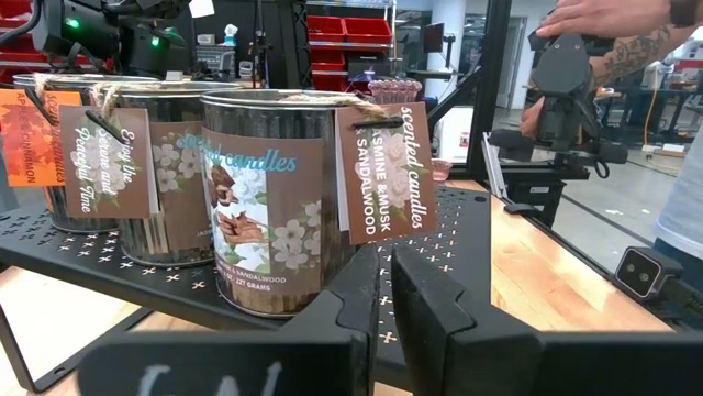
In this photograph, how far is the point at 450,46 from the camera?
426.6 cm

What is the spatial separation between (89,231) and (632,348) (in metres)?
0.272

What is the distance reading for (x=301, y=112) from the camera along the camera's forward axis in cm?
12.6

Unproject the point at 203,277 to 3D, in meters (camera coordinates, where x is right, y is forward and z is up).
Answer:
(-0.078, 0.183, -0.039)

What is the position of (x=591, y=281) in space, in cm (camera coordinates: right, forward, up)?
(29.3, 43.6, -9.8)

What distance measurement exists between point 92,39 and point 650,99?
5.495 meters

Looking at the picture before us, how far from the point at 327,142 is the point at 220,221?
0.189 ft

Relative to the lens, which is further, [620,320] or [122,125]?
[620,320]

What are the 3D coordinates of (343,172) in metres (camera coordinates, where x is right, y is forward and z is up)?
(-0.004, 0.129, 0.011)

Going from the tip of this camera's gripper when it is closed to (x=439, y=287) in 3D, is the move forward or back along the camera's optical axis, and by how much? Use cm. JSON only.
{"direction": "back", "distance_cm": 3.4}

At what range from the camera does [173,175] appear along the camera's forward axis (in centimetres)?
17.7

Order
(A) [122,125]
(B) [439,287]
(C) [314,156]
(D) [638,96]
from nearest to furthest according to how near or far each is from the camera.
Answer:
(B) [439,287] < (C) [314,156] < (A) [122,125] < (D) [638,96]

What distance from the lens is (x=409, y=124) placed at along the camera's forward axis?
0.134 metres

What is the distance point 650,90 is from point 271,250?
5495mm

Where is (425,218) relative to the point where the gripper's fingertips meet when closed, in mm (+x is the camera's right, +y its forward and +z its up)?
(18, 30, 12)

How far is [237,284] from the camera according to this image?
0.154 meters

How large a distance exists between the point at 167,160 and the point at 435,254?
0.154m

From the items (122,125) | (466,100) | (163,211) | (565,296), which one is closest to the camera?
(122,125)

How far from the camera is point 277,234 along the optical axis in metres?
0.140

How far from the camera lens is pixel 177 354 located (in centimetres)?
3.4

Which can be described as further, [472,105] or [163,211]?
[472,105]

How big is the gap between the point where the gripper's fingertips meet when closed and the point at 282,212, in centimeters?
4.8

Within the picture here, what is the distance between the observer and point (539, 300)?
1.298ft

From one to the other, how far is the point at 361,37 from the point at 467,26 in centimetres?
131.1

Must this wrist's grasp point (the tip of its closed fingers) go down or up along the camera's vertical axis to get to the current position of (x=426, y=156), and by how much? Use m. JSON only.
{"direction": "up", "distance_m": 0.036}

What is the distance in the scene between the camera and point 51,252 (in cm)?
20.2

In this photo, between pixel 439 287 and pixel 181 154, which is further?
pixel 181 154
